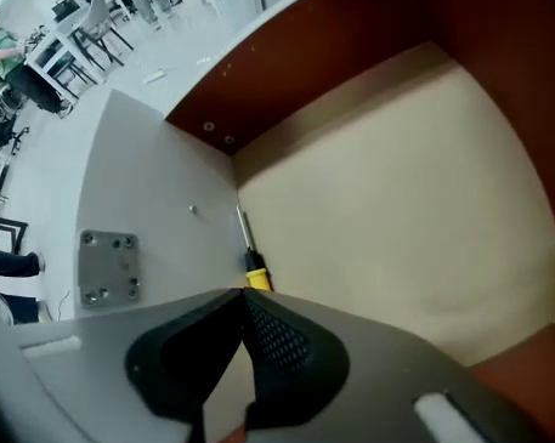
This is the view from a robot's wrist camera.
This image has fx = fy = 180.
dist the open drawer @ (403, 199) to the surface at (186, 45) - 178.5 cm.
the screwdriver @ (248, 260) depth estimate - 18.1 cm.
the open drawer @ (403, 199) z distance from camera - 13.0 cm.
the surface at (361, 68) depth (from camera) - 13.3 cm.
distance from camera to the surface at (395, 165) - 13.3 cm.
